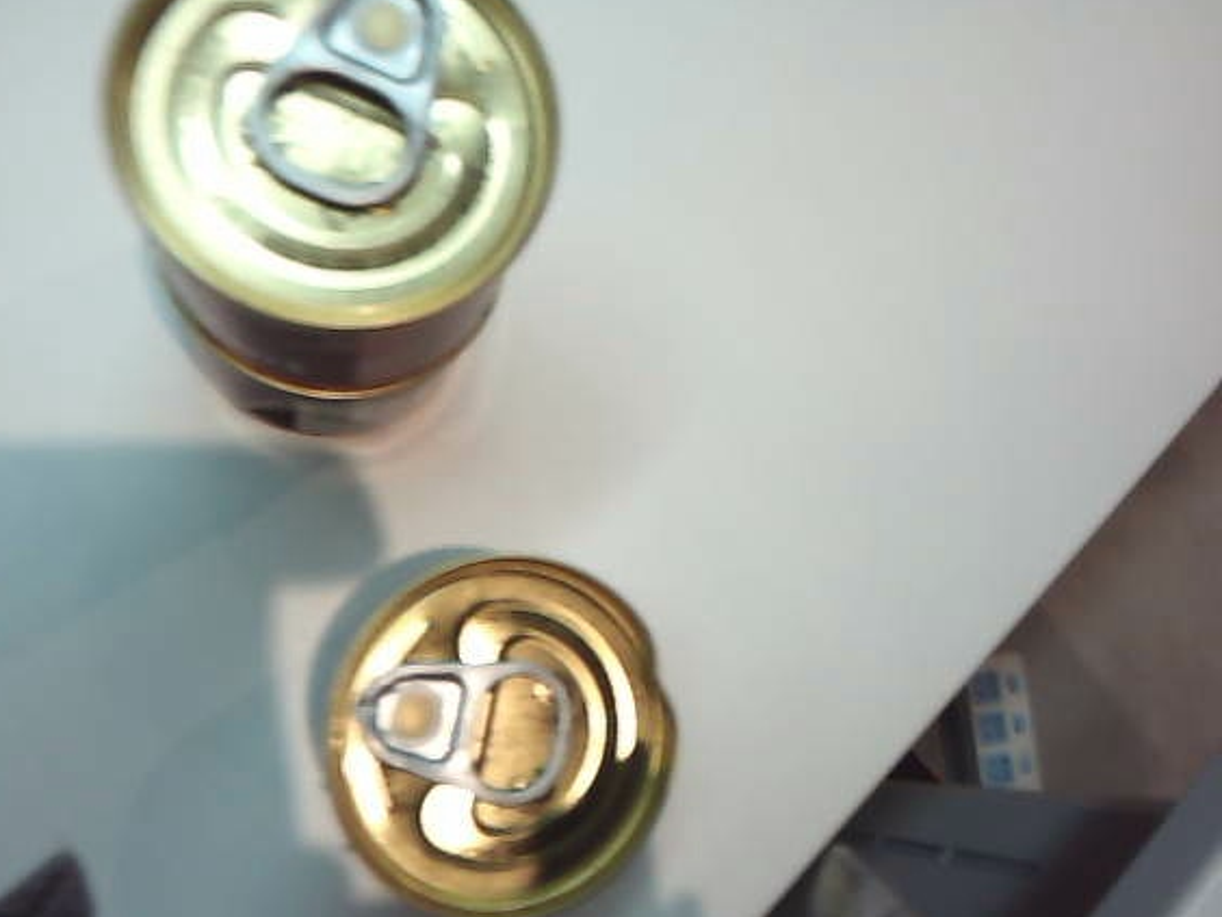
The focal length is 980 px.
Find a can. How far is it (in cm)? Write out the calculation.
Location: (334, 146)
Opposite edges: (133, 203), (542, 203)
Size in the image = 542 - 133 = 409 px
True size ≈ 4.8 cm
Distance = focal length * true size / size in the image = 980 * 4.8 / 409 = 11.5 cm
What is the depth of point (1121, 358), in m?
0.232
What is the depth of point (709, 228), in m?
0.210
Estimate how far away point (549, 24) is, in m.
0.206
